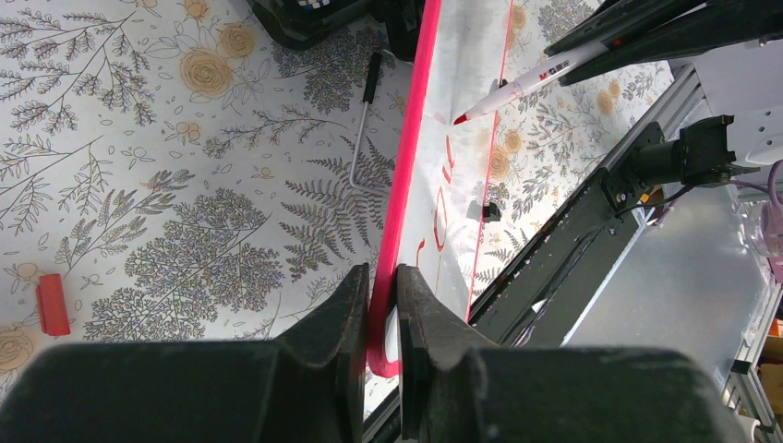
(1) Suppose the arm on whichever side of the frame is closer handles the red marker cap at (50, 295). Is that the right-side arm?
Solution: no
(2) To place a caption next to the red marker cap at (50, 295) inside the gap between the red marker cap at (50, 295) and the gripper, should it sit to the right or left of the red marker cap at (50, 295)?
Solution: right
